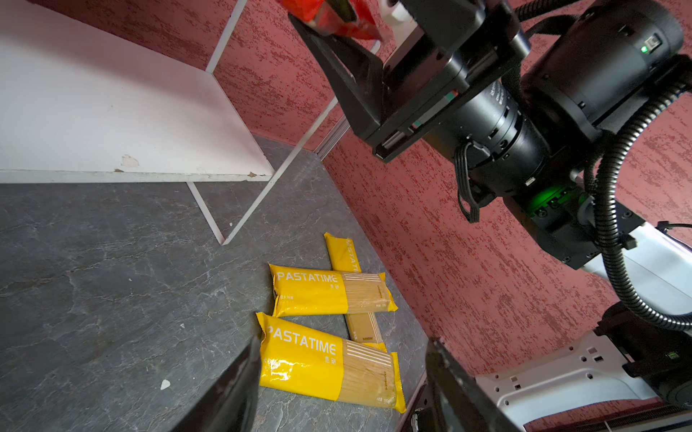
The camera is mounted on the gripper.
I'm aiming for the yellow PASTATIME pack at (363, 329): left or right from here?
=> right
Looking down the gripper's axis, how far ahead of the tips is the yellow PASTATIME pack at (363, 329)? (in mm)
=> 284
